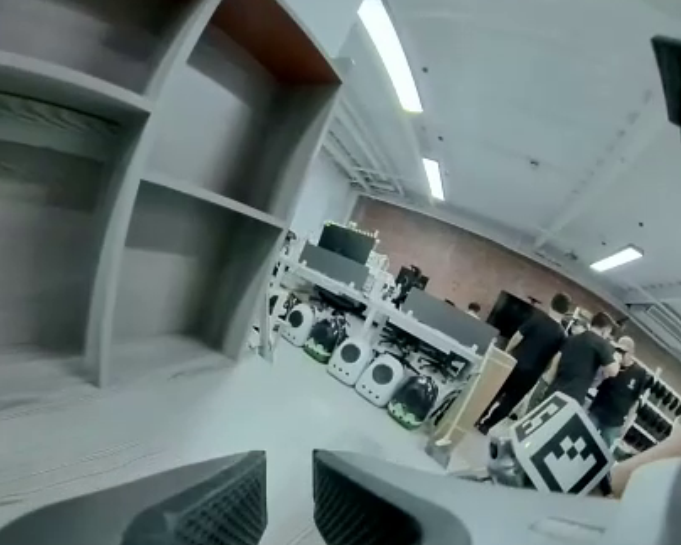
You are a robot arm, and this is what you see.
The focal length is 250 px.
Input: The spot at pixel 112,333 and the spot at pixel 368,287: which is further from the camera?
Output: spot at pixel 368,287
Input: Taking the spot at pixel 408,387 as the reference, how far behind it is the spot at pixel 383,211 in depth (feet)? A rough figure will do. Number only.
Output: 12
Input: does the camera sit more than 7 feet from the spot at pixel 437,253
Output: yes
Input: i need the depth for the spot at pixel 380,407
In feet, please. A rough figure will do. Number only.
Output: 7
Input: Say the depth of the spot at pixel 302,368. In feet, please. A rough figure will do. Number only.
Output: 7
